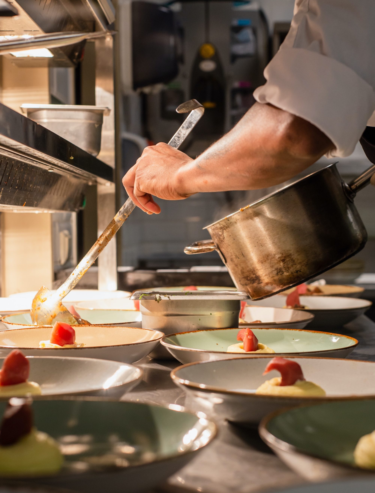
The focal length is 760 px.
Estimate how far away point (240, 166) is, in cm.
84.7
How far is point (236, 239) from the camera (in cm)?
101.0
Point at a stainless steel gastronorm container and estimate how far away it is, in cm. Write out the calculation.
Position in the image: (188, 311)
Edges: (142, 316), (248, 298)
Size in pixels = sqrt((248 - 142)**2 + (316 - 298)**2) = 108 px
Real size ~ 14.5 cm
Depth = focal length * real size / size in pixels = 760 * 14.5 / 108 = 102.0 cm
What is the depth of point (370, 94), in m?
0.816
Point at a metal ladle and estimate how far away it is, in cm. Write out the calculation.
Position in the image: (51, 300)
Edges: (39, 324), (200, 105)
Size in pixels = sqrt((200 - 39)**2 + (324 - 105)**2) = 272 px
Real size ~ 38.5 cm
Depth = focal length * real size / size in pixels = 760 * 38.5 / 272 = 107.6 cm
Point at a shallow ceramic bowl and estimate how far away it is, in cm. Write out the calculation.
Position in the image: (268, 337)
Edges: (163, 344), (357, 343)
Size in pixels = sqrt((357 - 163)**2 + (344 - 343)**2) = 194 px
Real size ~ 24.9 cm
Depth = focal length * real size / size in pixels = 760 * 24.9 / 194 = 97.5 cm
